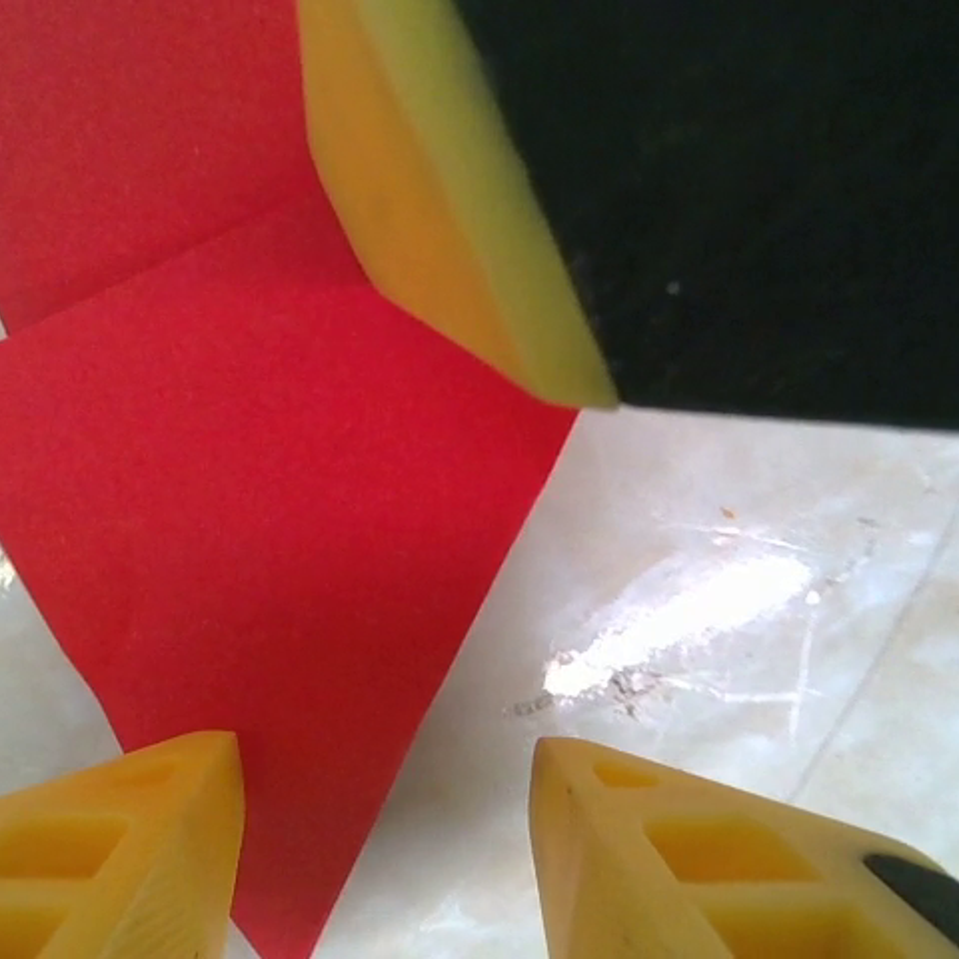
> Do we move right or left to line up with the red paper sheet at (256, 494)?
left
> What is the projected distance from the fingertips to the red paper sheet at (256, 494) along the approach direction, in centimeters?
2.7 centimeters
